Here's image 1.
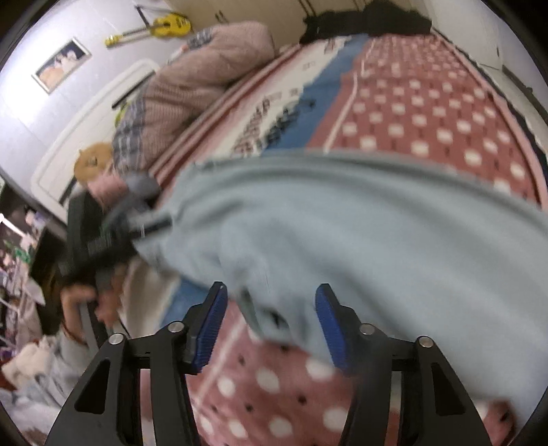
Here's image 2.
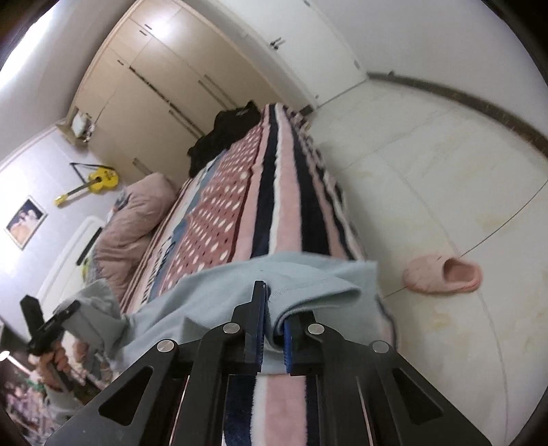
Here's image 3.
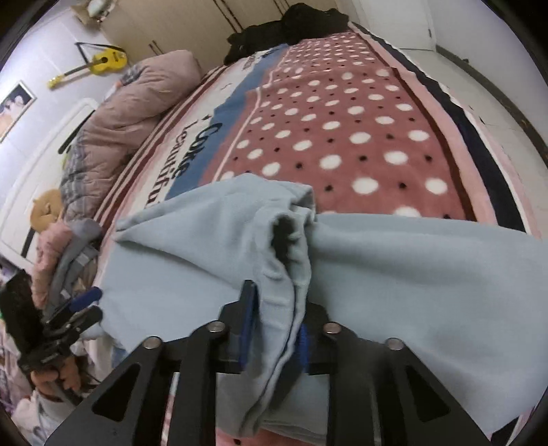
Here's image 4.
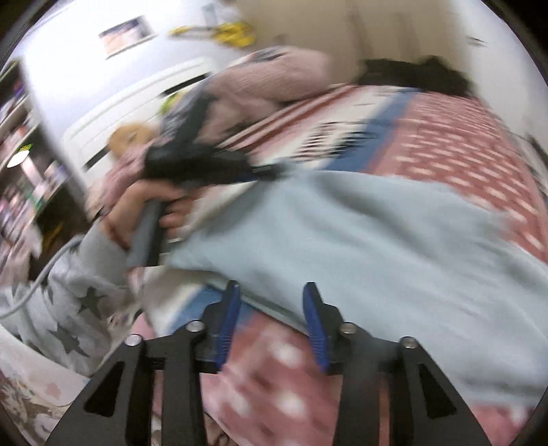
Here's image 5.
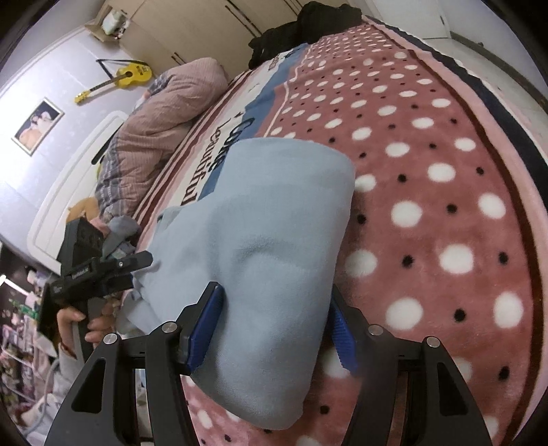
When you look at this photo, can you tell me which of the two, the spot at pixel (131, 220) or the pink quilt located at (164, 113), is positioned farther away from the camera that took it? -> the pink quilt located at (164, 113)
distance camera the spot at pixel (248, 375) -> roughly 78 millimetres
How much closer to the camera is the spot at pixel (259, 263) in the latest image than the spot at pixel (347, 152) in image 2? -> 1123 millimetres
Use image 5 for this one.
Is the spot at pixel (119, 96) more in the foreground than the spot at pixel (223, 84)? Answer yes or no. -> no
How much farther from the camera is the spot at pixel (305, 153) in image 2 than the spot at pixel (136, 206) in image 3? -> 137 millimetres
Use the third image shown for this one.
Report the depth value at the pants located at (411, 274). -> roughly 96 millimetres
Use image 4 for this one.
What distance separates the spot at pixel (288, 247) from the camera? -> roughly 195 millimetres
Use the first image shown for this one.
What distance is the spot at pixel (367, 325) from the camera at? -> roughly 75 millimetres
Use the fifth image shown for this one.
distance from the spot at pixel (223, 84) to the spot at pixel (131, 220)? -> roughly 816 millimetres
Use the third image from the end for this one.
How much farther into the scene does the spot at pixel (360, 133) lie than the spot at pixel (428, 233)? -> roughly 77 millimetres
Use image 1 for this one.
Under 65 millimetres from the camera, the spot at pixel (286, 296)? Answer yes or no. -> no
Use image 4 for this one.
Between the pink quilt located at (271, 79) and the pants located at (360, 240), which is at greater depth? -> the pink quilt
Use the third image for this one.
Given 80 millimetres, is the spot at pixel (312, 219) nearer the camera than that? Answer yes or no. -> no
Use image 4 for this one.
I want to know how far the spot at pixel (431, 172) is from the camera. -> roughly 218 millimetres
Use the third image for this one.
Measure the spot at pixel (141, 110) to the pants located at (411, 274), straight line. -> roughly 964 millimetres
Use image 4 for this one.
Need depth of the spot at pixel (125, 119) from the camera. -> roughly 1133 millimetres
